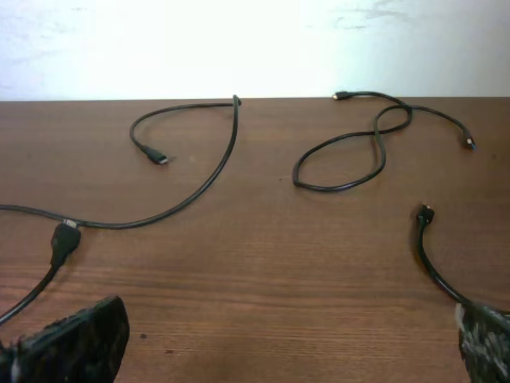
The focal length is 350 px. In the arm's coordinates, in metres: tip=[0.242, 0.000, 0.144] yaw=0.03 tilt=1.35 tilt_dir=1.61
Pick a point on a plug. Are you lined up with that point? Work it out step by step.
Plug: at (67, 235)
Where the gripper would land if it went straight down: below the picture
Offset right in the picture ≈ -0.228 m
Offset up in the picture ≈ 0.181 m
Picture right, in the arm's axes = (cos(yaw), sin(yaw)) = (cos(0.03), sin(0.03)) = (1.000, 0.030)
Picture up, in the arm's axes = (-sin(yaw), cos(yaw)) = (-0.030, 1.000)
Move = offset right × picture right + offset up × picture up = -0.228 × (1.000, 0.030) + 0.181 × (-0.030, 1.000) = (-0.233, 0.174) m
New position = tip + move = (0.242, 0.000) + (-0.233, 0.174) = (0.009, 0.174) m
Length of the move = √((-0.233)² + 0.174²) = 0.291 m
Lined up (within 0.02 m)? 0.291 ≥ 0.02, so no
